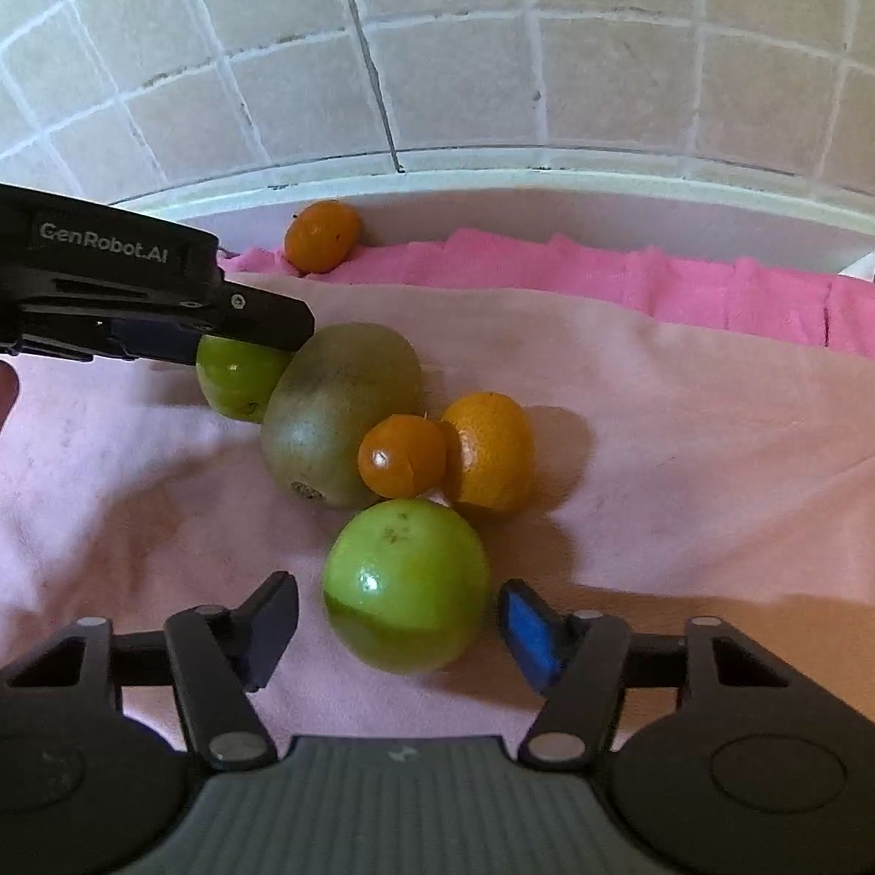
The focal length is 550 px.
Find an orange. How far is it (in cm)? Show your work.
Position in the image: (403, 451)
Edge pixels: (358, 456), (446, 456)
Span in the image = 446 - 358 = 88 px
Physical span ~ 2.5 cm
Depth = focal length * physical span / span in the image = 550 * 2.5 / 88 = 15.6 cm
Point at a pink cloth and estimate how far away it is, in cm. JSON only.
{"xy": [853, 316], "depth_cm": 18.4}
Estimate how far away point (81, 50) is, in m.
0.201
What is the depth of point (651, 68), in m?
0.176
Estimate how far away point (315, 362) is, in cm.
17.4
